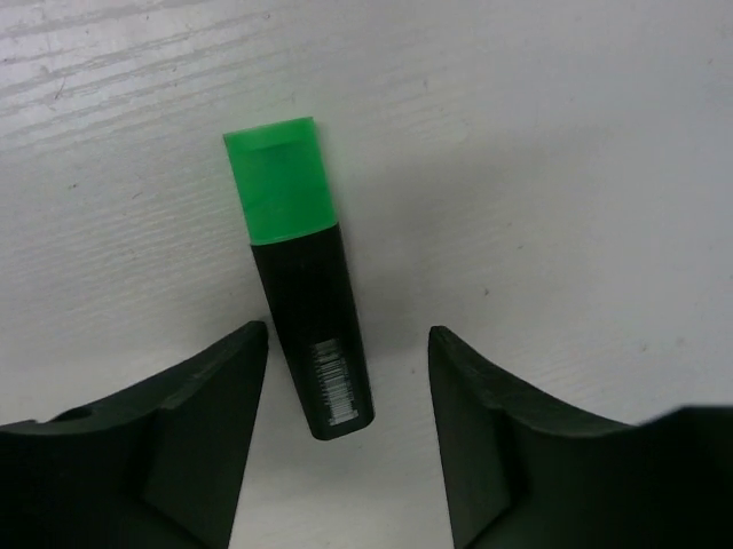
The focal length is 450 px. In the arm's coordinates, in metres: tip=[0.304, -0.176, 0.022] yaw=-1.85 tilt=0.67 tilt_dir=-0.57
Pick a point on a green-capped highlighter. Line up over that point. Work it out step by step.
Green-capped highlighter: pixel (276, 160)
Where the gripper would land: (345, 332)
Error right in the picture: about -0.021 m
Error up in the picture: about 0.055 m
Picture right, in the arm's axes = (cos(yaw), sin(yaw)) = (cos(-1.85), sin(-1.85)) = (-0.276, -0.961)
Picture up, in the arm's axes = (-sin(yaw), cos(yaw)) = (0.961, -0.276)
Move = error right * picture right + error up * picture up = -0.021 * (-0.276, -0.961) + 0.055 * (0.961, -0.276) = (0.059, 0.005) m
Goal = tip + move = (0.304, -0.176) + (0.059, 0.005) = (0.363, -0.171) m
Length of the move = sqrt(0.059^2 + 0.005^2) = 0.059 m
Already lined up (within 0.02 m)? 0.059 >= 0.02, so no
